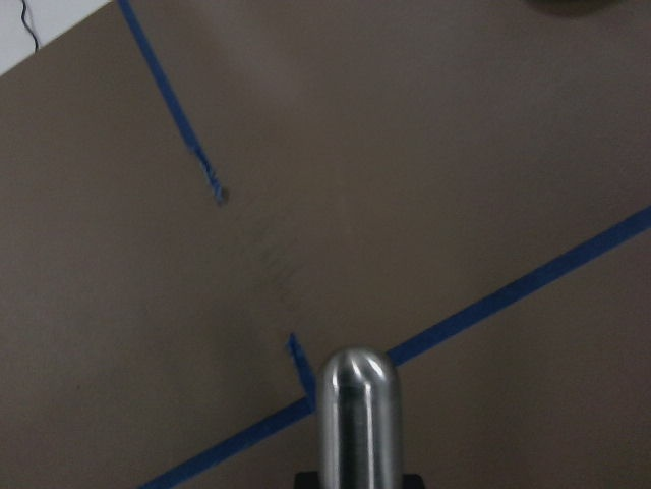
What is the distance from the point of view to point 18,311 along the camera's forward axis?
0.338m

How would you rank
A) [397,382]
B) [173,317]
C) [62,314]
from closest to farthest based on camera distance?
[397,382] → [173,317] → [62,314]

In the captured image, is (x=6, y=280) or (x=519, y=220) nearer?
(x=519, y=220)

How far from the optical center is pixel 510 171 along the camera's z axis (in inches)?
10.61

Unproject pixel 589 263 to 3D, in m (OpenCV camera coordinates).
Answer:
(0.137, 0.008, 0.245)

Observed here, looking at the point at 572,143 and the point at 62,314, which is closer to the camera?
the point at 572,143

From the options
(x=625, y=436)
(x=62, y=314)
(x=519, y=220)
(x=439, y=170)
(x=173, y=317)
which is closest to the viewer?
(x=625, y=436)

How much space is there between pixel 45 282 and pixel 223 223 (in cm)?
14.2

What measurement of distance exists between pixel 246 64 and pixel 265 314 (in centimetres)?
18.4

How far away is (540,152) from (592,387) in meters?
0.128

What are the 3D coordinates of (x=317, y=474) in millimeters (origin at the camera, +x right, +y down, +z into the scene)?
(-2, 63, 132)

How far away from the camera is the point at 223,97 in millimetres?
341

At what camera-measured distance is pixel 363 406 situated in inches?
4.70

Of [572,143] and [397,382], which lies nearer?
[397,382]

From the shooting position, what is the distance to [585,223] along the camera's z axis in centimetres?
25.1

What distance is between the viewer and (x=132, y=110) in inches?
14.25

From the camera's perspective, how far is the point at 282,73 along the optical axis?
0.332m

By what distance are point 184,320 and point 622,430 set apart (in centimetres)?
24.5

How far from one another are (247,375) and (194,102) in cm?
20.1

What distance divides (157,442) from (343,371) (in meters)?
0.206

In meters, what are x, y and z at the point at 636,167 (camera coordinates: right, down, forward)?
(0.166, -0.043, 0.252)

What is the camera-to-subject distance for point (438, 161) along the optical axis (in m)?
0.283

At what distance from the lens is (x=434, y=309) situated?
259mm
